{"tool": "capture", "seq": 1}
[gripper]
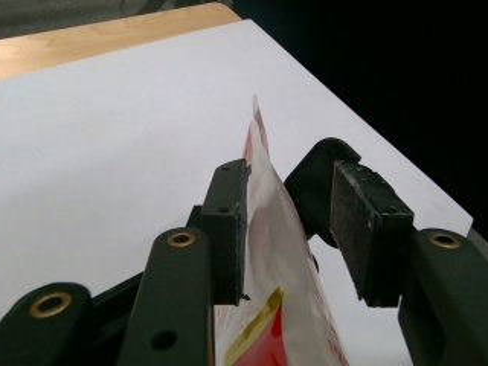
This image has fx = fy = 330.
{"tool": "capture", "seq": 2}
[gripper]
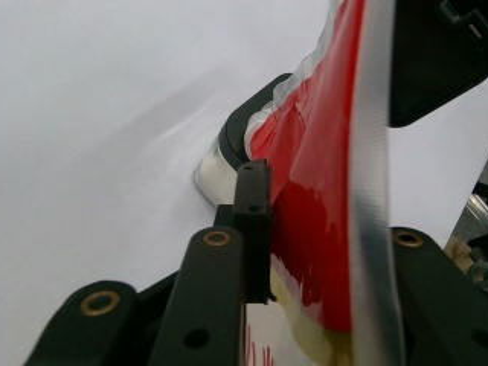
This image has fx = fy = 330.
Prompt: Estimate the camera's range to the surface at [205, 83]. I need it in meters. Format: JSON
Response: {"estimate_m": 0.273}

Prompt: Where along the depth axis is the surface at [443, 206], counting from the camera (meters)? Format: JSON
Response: {"estimate_m": 0.335}

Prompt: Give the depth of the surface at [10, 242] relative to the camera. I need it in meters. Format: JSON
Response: {"estimate_m": 0.197}

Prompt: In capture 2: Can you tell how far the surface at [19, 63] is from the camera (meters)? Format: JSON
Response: {"estimate_m": 0.226}

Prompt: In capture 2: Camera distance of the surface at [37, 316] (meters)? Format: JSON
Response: {"estimate_m": 0.192}

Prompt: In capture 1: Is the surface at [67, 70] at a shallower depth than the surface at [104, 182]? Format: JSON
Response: {"estimate": false}

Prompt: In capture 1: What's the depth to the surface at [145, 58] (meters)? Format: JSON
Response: {"estimate_m": 0.439}

